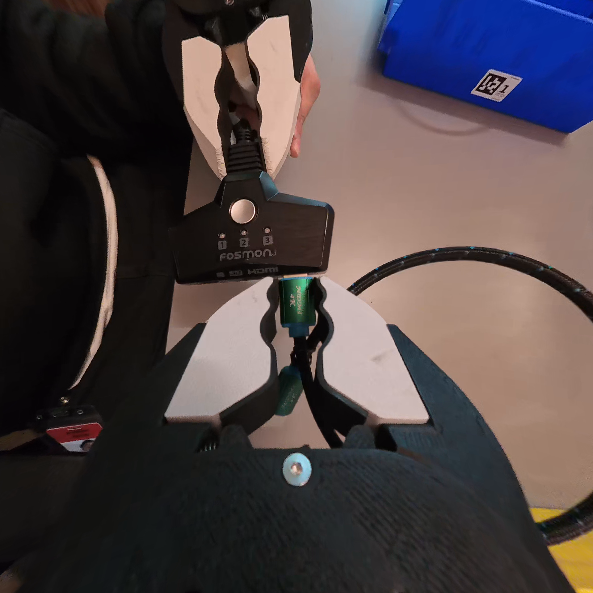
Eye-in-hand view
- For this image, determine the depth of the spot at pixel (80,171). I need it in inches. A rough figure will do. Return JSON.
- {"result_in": 11}
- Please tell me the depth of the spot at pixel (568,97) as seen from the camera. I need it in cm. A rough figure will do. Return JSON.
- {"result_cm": 29}
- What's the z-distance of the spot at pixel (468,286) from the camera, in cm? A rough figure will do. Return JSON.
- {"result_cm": 28}
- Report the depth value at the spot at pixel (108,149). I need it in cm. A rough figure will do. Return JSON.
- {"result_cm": 29}
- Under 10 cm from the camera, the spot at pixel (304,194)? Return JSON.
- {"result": false}
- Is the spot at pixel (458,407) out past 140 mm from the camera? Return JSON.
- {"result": false}
